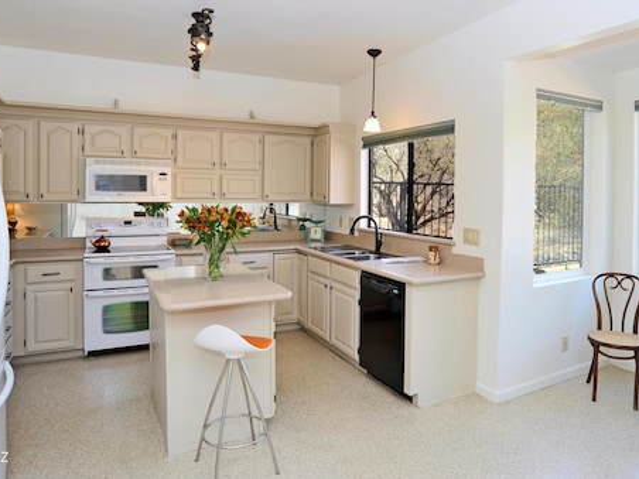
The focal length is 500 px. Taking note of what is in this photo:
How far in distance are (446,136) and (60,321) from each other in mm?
3453

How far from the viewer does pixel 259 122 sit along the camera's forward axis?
5.02 m

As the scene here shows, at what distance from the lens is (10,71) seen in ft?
14.6

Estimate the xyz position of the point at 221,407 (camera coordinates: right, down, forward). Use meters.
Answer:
(-0.54, 0.93, 2.83)

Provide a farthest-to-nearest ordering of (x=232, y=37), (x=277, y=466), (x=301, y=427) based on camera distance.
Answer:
(x=232, y=37), (x=301, y=427), (x=277, y=466)

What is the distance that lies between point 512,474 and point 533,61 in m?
2.52

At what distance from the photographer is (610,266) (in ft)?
12.6

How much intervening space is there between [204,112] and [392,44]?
2055 mm

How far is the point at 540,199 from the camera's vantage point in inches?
141

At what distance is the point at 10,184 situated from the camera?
4307 millimetres

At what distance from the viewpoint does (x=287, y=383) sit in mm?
3654

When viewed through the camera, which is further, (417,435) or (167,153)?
(167,153)

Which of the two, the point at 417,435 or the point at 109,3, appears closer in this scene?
the point at 417,435

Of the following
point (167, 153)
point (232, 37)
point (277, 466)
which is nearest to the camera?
point (277, 466)

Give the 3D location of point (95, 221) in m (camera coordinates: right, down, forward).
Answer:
(-1.95, -0.16, 4.57)

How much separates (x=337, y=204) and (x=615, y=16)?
306 centimetres

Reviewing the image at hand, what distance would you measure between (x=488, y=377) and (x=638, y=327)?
138cm

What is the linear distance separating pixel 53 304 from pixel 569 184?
13.9 ft

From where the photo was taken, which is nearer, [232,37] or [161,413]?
[161,413]

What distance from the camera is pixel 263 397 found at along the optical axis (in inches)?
115

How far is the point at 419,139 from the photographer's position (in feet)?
13.4

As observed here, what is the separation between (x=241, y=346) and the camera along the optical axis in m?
2.34

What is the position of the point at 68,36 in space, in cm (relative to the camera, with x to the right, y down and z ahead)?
(-194, -158, 407)
